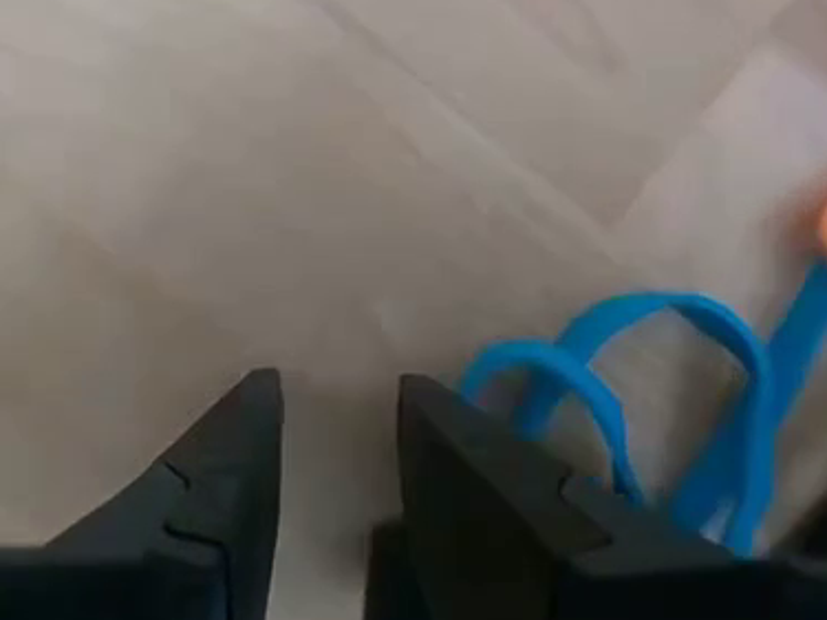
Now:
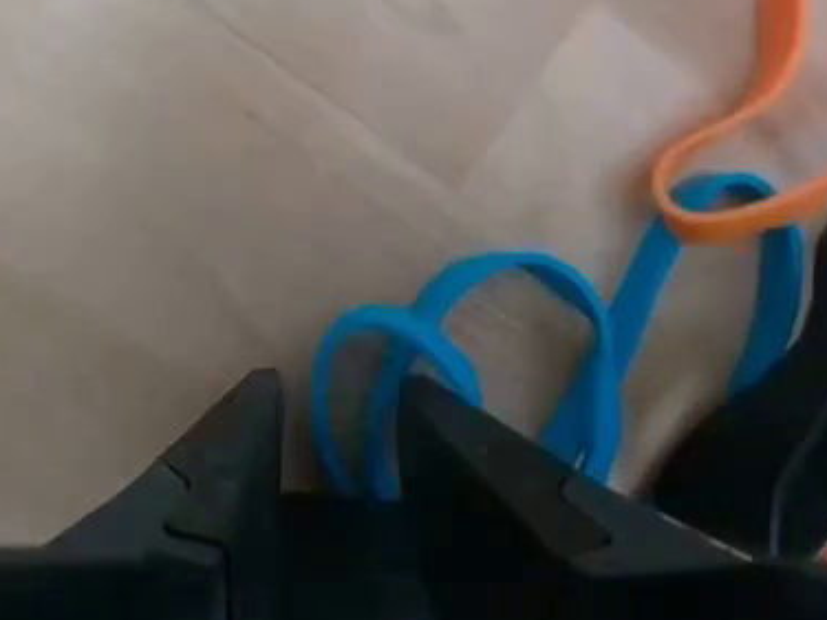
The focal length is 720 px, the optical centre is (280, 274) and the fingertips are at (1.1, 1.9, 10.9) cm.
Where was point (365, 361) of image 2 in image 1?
[509, 394]
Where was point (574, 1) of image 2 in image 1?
[744, 42]
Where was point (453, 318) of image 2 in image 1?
[602, 357]
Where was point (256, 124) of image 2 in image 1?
[408, 154]
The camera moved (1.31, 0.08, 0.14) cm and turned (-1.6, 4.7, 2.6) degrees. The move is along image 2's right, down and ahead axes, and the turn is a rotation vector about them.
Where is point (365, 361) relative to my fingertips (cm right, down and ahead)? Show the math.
Match in image 1: (509, 394)
Lens distortion: small
With the camera's turn undone = (509, 394) rotated by (1.6, -4.7, -2.6) degrees = (449, 362)
Parallax in x = 449 - 365 = 84 px
Pixels from centre = 449 - 280 = 169 px
Depth = (focal length · move right - pixels from centre · move ahead) / parallax = (720 · 1.31 - 169 · 0.14) / 84 = (943.2 - 23.66) / 84 = 919.54 / 84 = 10.9 cm
Right of the camera = (x - centre x) · depth / focal length = (365 - 280) · 10.9 / 720 = 1.3 cm
Down from the camera = (y - centre y) · depth / focal length = (361 - 274) · 10.9 / 720 = 1.3 cm
Offset = (right, down, depth) - fingertips = (1.3, 1.3, 10.9) - (1.1, 1.9, 10.9) = (0.2, -0.6, 0.0) cm
Between the fingers? yes
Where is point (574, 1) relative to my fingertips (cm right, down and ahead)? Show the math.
Match in image 1: (744, 42)
Lens distortion: small
With the camera's turn undone = (744, 42) rotated by (1.6, -4.7, -2.6) degrees = (658, 12)
Parallax in x = 658 - 574 = 84 px
Pixels from centre = 658 - 280 = 378 px
Depth = (focal length · move right - pixels from centre · move ahead) / parallax = (720 · 1.31 - 378 · 0.14) / 84 = (943.2 - 52.92) / 84 = 890.28 / 84 = 10.6 cm
Right of the camera = (x - centre x) · depth / focal length = (574 - 280) · 10.6 / 720 = 4.3 cm
Down from the camera = (y - centre y) · depth / focal length = (1 - 274) · 10.6 / 720 = -4.0 cm
Offset = (right, down, depth) - fingertips = (4.3, -4.0, 10.6) - (1.1, 1.9, 10.9) = (3.2, -5.9, -0.3) cm
Between the fingers? no
